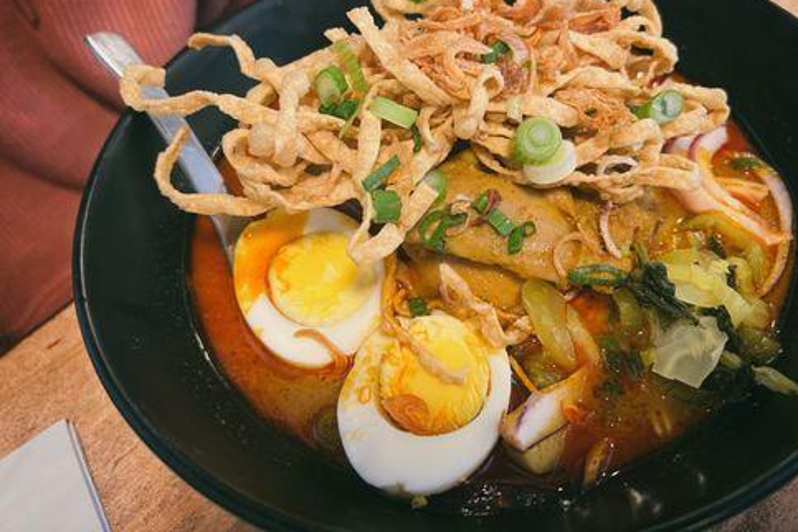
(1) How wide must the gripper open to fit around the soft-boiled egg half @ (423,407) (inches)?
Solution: roughly 1.8 in
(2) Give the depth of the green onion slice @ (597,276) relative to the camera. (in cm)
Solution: I'd say 29.3 cm.
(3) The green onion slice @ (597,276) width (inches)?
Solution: About 0.2 in.
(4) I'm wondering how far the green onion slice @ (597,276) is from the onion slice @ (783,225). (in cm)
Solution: 6.5 cm or so.
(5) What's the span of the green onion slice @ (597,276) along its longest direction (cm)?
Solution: 1.6 cm or so.
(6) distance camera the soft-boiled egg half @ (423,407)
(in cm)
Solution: It's about 27.8 cm away.
